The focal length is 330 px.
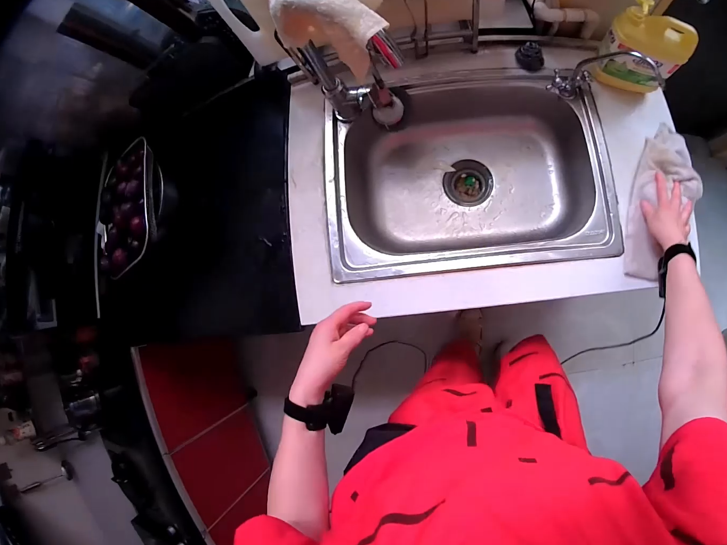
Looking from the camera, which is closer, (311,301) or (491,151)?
(311,301)

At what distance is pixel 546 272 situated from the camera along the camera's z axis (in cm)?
48.2

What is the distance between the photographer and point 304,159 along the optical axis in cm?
61.0

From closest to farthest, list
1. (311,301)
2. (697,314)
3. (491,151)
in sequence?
(697,314), (311,301), (491,151)

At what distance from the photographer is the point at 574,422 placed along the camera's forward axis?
436 millimetres

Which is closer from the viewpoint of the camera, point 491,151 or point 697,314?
point 697,314

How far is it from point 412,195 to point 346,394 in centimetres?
44.9

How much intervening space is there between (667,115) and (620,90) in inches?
4.53

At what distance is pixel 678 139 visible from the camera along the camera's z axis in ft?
1.242

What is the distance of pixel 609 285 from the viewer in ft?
1.472

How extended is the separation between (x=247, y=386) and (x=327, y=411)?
129.9cm

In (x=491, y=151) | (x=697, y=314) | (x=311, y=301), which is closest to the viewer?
(x=697, y=314)

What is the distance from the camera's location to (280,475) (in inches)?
14.01

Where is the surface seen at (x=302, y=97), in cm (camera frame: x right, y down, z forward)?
(-14.5, -36.6, 61.6)

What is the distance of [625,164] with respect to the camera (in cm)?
42.6

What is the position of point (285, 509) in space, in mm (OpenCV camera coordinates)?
(-118, 294, 332)

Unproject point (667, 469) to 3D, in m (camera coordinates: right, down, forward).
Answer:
(0.248, 0.166, 0.146)

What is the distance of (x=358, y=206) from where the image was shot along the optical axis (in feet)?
2.126

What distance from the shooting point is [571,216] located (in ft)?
1.844

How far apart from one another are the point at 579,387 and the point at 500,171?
1.025m

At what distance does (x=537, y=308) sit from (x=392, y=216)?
0.787 metres

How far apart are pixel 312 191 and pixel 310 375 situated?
34.5 centimetres
